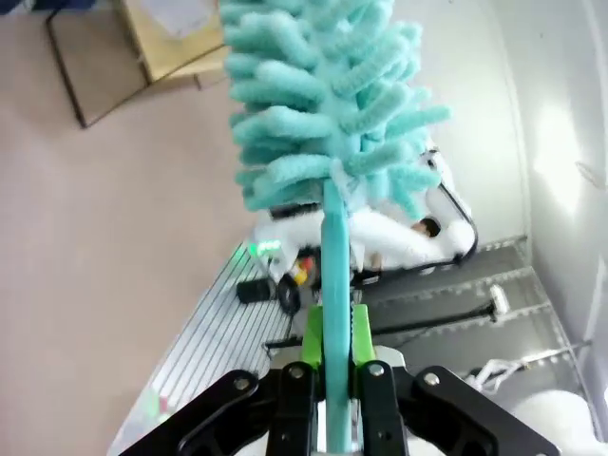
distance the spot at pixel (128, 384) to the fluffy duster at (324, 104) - 19.0 inches.
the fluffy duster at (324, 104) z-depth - 4.3 inches.
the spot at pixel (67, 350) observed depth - 13.6 inches.
